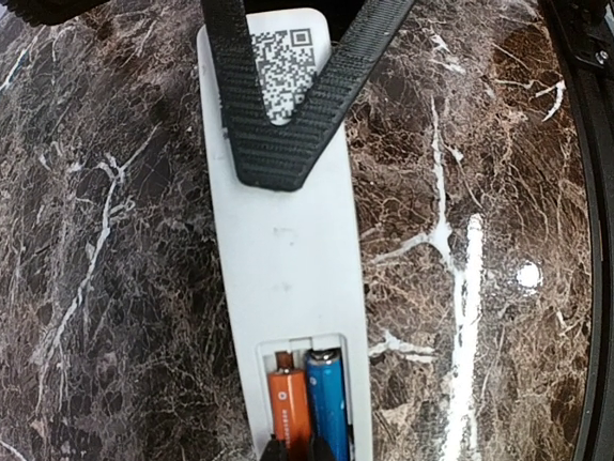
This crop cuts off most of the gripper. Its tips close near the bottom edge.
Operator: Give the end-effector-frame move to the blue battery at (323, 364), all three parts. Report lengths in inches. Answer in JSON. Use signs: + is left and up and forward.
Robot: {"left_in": -0.3, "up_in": 0.9, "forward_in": 0.5}
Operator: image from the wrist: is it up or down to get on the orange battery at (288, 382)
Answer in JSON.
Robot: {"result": "up"}
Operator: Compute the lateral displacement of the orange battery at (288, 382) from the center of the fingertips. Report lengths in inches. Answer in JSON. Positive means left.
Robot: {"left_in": 0.1}
